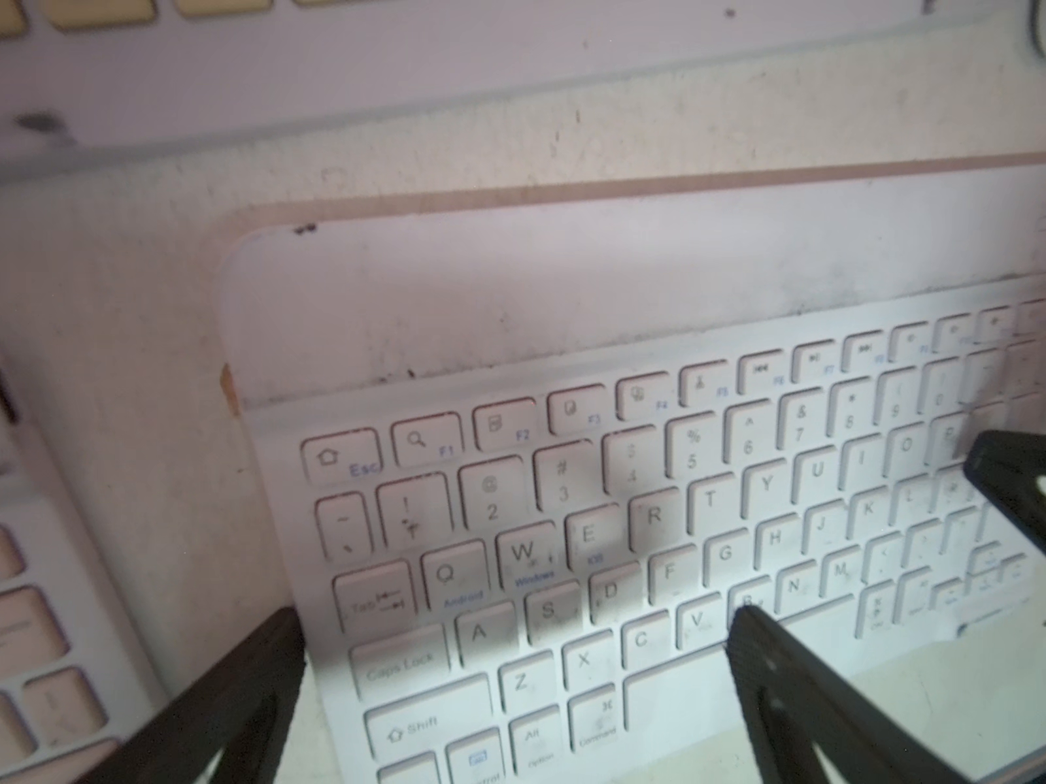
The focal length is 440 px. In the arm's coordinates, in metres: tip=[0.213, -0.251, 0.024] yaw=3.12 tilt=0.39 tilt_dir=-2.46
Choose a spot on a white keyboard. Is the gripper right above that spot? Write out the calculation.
White keyboard: pixel (22, 687)
Going straight down, the gripper lands at: (504, 609)
Gap right in the image ≈ -0.091 m
Gap up in the image ≈ 0.002 m
Image right, in the arm's axes = (cos(yaw), sin(yaw)) = (cos(3.12), sin(3.12)) = (-1.000, 0.022)
Image up, in the arm's axes = (-sin(yaw), cos(yaw)) = (-0.022, -1.000)
Move = gap right × image right + gap up × image up = -0.091 × (-1.000, 0.022) + 0.002 × (-0.022, -1.000) = (0.091, -0.004) m
Target = tip + move = (0.213, -0.251) + (0.091, -0.004) = (0.304, -0.255) m
Length of the move = √(0.091² + (-0.004)²) = 0.091 m
Lined up (within 0.02 m)? 0.091 ≥ 0.02, so no
